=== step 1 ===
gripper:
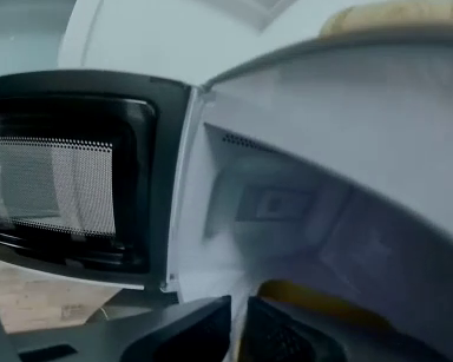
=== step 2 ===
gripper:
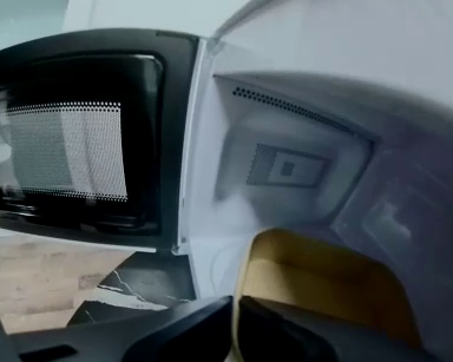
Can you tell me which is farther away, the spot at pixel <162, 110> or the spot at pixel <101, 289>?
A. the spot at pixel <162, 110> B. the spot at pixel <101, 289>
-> B
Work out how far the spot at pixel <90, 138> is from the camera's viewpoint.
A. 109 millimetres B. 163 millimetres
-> B
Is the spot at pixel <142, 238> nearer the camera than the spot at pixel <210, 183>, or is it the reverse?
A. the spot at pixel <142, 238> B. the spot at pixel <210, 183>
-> B
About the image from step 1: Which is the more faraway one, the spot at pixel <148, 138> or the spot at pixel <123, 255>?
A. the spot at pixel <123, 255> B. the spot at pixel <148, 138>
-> A
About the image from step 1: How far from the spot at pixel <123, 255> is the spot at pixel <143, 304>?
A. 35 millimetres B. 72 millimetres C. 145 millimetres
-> B
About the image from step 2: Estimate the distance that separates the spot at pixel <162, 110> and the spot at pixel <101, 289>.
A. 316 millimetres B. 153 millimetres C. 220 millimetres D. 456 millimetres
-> C
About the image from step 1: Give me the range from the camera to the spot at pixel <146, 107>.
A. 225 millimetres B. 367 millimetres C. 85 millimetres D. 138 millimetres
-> D
